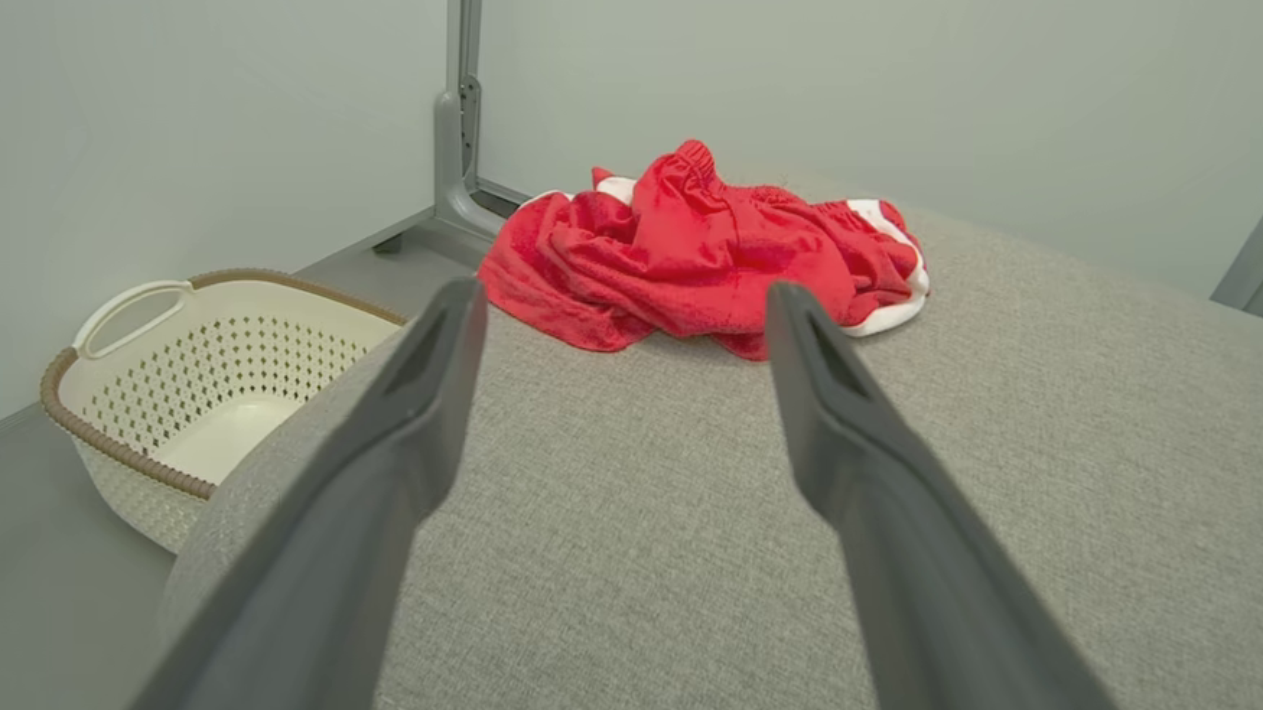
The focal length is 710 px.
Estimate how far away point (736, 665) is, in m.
0.22
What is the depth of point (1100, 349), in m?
0.38
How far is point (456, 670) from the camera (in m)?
0.22
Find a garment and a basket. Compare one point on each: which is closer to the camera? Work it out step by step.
Garment: at (696, 253), depth ≈ 33.9 cm
Basket: at (215, 390), depth ≈ 71.4 cm
Comparison: 33.9 < 71.4
Answer: garment
